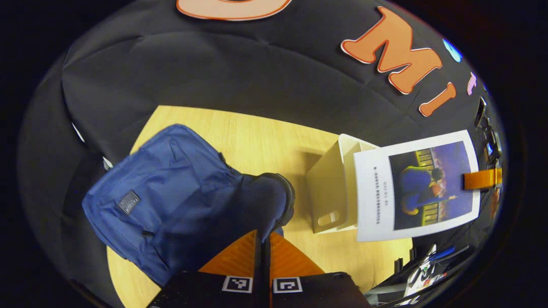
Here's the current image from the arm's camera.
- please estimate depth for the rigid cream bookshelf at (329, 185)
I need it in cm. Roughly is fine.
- 39 cm
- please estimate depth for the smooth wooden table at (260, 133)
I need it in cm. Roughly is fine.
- 57 cm
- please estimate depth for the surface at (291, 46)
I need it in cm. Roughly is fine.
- 34 cm
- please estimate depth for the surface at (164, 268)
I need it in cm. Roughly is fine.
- 16 cm
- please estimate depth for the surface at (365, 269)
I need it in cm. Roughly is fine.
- 35 cm
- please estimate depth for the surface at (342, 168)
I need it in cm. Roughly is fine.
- 36 cm
